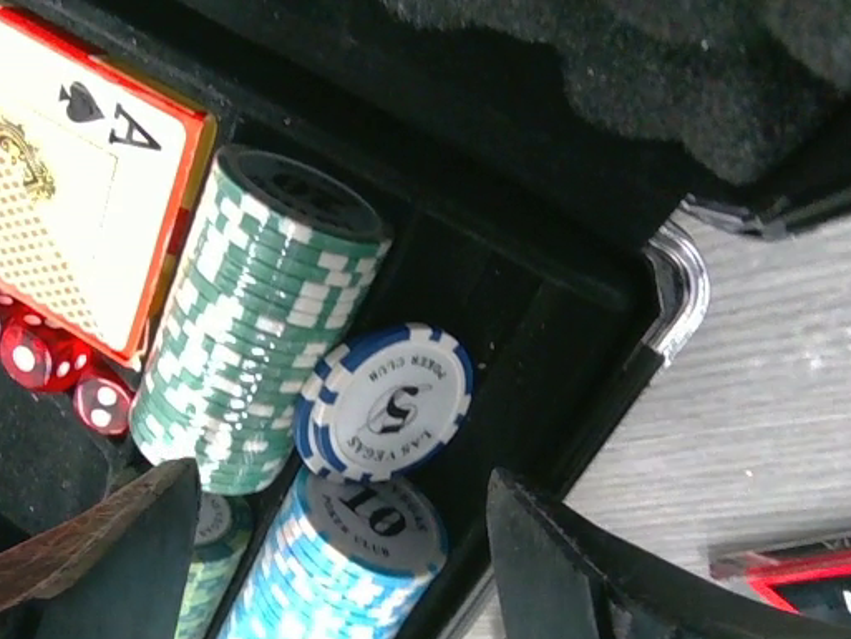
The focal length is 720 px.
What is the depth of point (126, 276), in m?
0.172
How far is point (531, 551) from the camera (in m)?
0.112
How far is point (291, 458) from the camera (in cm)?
17.6
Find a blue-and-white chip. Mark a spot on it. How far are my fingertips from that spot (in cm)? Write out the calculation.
Where the fingertips would meet: at (337, 482), depth ≈ 14.9 cm
Blue-and-white chip: at (384, 402), depth ≈ 16.0 cm
Ahead = object depth − fingertip depth = 16.0 − 14.9 = 1.1 cm
Right of the fingertips ≈ 1.0 cm
Down from the fingertips ≈ -1.6 cm
Distance = √(ahead² + right² + down²) = √(1.1² + 1.0² + (-1.6)²) = 2.2 cm
